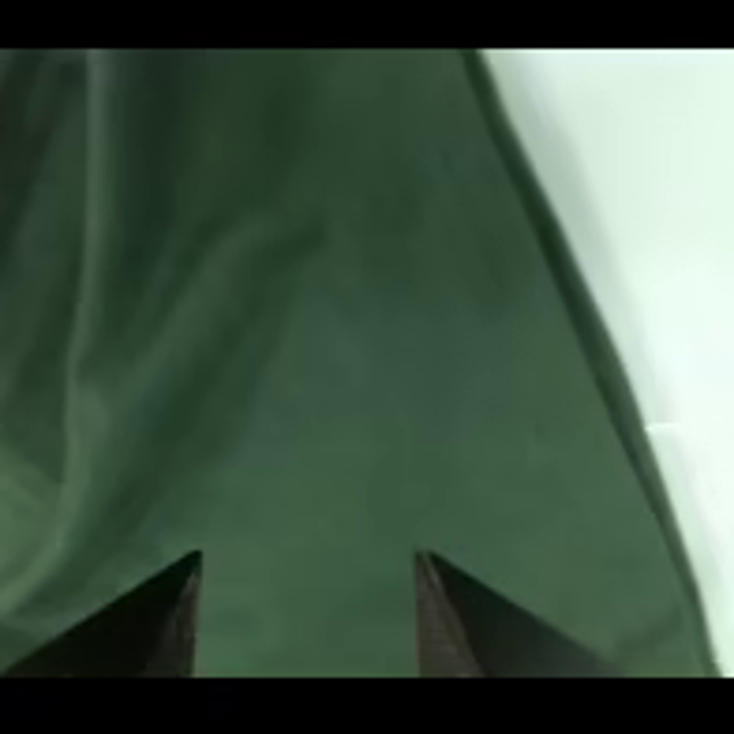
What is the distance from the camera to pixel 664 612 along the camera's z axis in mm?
251

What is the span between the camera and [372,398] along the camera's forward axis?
279mm

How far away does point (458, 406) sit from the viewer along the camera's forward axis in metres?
0.27

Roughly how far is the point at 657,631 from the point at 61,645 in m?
0.18

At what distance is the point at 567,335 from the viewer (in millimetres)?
242

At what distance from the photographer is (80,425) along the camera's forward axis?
0.30 metres

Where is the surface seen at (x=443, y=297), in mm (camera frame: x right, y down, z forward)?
(23, -20, 258)

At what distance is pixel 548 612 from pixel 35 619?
0.642 feet

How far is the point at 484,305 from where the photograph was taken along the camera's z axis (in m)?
0.25

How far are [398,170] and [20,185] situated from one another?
0.14m

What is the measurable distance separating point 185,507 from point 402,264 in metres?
0.12

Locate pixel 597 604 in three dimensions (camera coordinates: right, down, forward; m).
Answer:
(0.069, 0.071, 0.260)

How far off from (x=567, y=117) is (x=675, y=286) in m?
0.05

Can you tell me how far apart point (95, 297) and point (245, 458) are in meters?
0.08

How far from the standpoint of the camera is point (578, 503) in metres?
0.26

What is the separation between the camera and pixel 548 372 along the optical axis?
0.25 m

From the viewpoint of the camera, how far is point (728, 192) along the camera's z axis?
0.21 meters

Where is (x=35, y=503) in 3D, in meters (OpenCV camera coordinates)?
(-0.125, 0.052, 0.315)
